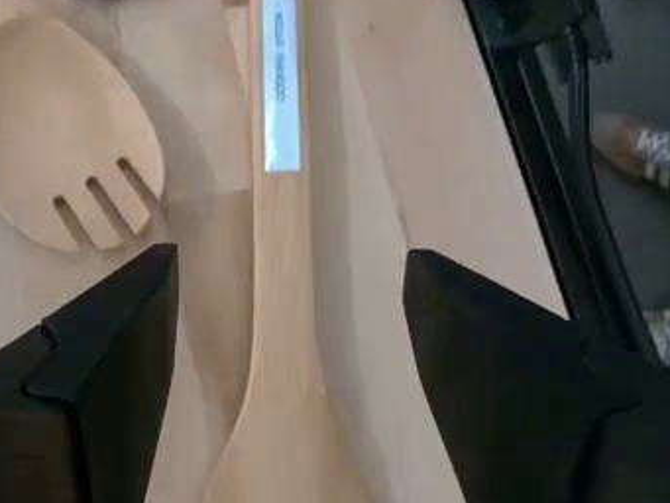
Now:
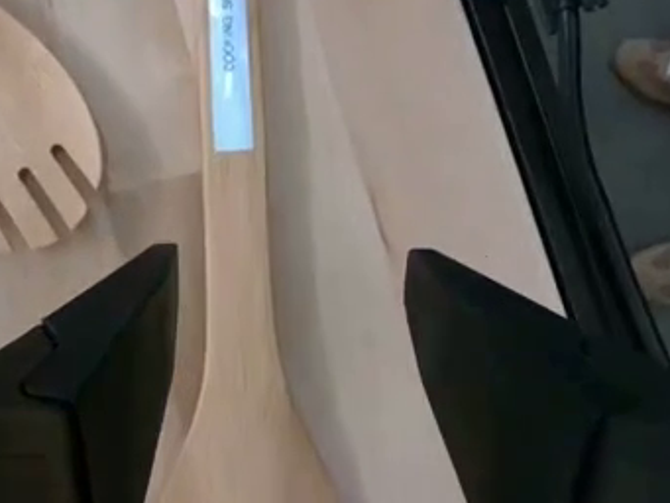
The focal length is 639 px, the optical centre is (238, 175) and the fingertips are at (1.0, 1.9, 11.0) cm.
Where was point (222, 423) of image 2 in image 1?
[265, 420]
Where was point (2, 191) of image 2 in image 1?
[71, 197]
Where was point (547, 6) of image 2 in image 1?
[558, 60]
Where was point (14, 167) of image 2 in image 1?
[83, 176]
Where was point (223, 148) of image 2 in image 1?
[272, 169]
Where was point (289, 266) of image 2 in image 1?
[329, 277]
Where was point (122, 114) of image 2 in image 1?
[182, 135]
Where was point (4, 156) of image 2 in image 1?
[74, 165]
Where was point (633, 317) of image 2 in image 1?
[632, 331]
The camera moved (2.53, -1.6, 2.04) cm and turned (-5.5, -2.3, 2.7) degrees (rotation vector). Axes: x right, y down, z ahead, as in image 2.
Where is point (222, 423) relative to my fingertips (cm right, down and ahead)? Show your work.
Same point in image 1: (265, 420)
Lens distortion: small
With the camera's turn undone = (265, 420) rotated by (5.5, 2.3, -2.7) degrees = (299, 350)
Disparity in x = 299 − 222 = 77 px
Pixels from centre = 299 − 238 = 61 px
Depth = (focal length × move right − pixels from centre × move ahead) ÷ disparity = (639 × 2.53 − 61 × 2.04) ÷ 77 = (1616.67 − 124.44) ÷ 77 = 1492.23 ÷ 77 = 19.4 cm
Right of the camera = (x − centre x) × depth ÷ focal length = (222 − 238) × 19.4 ÷ 639 = -0.5 cm
Down from the camera = (y − centre y) × depth ÷ focal length = (423 − 175) × 19.4 ÷ 639 = 7.5 cm
From the fingertips = (right, down, depth) − fingertips = (-0.5, 7.5, 19.4) − (1.0, 1.9, 11.0) = (-1.5, 5.6, 8.4) cm
If I closed now, would that point be between the fingertips? no
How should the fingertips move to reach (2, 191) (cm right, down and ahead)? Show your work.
Same point in image 1: (71, 197)
Lens distortion: small
With the camera's turn undone = (71, 197) rotated by (5.5, 2.3, -2.7) degrees = (98, 143)
Disparity in x = 98 − 2 = 96 px
Pixels from centre = 98 − 238 = -140 px
Depth = (focal length × move right − pixels from centre × move ahead) ÷ disparity = (639 × 2.53 − (-140) × 2.04) ÷ 96 = (1616.67 − (-285.6)) ÷ 96 = 1902.27 ÷ 96 = 19.8 cm
Right of the camera = (x − centre x) × depth ÷ focal length = (2 − 238) × 19.8 ÷ 639 = -7.3 cm
Down from the camera = (y − centre y) × depth ÷ focal length = (191 − 175) × 19.8 ÷ 639 = 0.5 cm
From the fingertips = (right, down, depth) − fingertips = (-7.3, 0.5, 19.8) − (1.0, 1.9, 11.0) = (-8.3, -1.4, 8.8) cm
If I closed now, would that point be between the fingertips? no
